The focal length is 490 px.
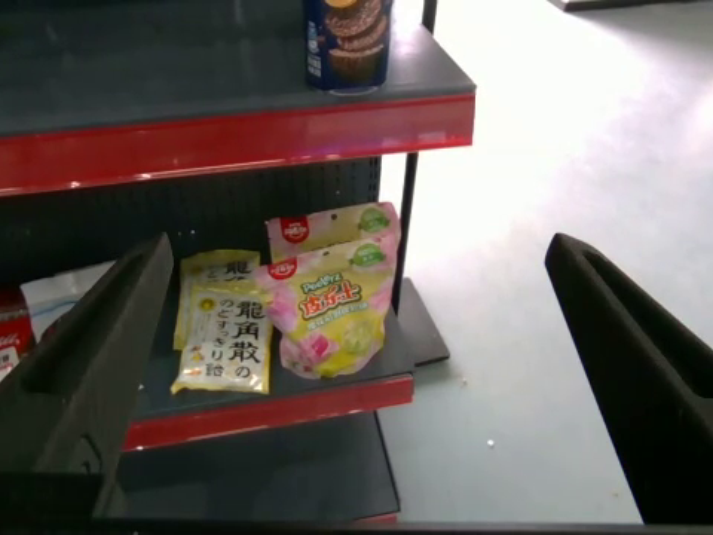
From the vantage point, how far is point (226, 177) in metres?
0.784

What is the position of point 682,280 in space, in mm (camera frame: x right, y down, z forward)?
(1085, 42, 1721)

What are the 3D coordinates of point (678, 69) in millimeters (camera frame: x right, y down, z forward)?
(1739, -1079, 2794)

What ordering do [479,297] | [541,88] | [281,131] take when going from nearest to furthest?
[281,131] → [479,297] → [541,88]

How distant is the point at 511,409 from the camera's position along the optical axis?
4.421ft

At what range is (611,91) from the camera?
259.0cm

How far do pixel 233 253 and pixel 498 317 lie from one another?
0.984 meters

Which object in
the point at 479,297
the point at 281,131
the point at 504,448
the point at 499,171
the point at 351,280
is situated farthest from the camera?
the point at 499,171

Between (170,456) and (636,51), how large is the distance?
3.221 meters

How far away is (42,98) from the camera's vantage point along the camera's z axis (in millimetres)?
374

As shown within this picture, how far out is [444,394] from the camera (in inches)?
53.58

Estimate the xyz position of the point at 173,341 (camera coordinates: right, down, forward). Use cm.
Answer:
(-28.0, 11.2, 72.8)

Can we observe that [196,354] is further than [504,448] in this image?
No

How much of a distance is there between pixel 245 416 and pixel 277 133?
17.44 inches

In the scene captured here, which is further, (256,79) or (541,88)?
(541,88)

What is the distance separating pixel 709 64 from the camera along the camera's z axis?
9.309 ft

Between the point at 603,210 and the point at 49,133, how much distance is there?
78.67 inches

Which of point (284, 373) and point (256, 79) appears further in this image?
point (284, 373)

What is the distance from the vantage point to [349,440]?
1.068 metres

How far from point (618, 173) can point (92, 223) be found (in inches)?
81.01

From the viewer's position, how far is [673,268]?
1.758 metres

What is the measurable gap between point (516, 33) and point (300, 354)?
3.025 metres

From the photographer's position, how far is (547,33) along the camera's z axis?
306.2 centimetres
